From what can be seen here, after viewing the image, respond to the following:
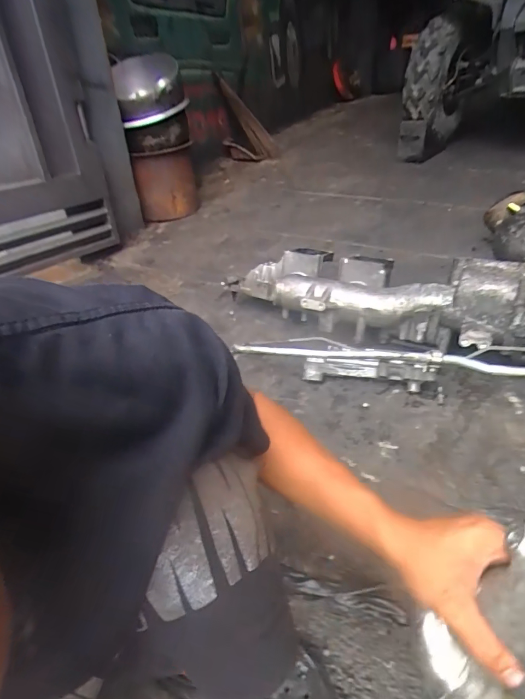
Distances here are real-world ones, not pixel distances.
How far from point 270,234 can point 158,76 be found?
680mm

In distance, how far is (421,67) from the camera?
1.744 m

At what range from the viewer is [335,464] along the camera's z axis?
381 mm

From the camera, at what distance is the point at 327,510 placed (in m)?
0.365

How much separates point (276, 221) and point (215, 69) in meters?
1.049

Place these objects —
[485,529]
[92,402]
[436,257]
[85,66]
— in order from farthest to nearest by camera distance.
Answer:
1. [85,66]
2. [436,257]
3. [485,529]
4. [92,402]

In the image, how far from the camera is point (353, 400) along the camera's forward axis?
2.793 feet

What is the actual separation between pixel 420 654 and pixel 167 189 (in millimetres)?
1737

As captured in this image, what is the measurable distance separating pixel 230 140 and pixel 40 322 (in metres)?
2.388

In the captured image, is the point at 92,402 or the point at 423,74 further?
the point at 423,74

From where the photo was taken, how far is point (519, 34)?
1.441 m

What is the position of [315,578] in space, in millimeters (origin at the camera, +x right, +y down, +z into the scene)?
(76, 331, 580)

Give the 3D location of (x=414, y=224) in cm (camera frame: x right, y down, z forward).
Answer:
(56.9, -46.7, 149.8)

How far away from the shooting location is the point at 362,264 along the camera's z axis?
3.077ft

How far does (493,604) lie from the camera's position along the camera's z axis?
0.285 meters

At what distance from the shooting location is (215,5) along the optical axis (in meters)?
1.923

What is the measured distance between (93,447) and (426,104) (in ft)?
7.139

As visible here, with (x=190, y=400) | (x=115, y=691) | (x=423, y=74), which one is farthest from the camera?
(x=423, y=74)

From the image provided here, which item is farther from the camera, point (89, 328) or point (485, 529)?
point (485, 529)

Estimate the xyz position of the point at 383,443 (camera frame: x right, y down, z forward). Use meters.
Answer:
(0.228, 0.178, 0.757)

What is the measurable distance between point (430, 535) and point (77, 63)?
1600mm

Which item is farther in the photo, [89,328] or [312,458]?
[312,458]

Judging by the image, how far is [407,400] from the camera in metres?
0.827
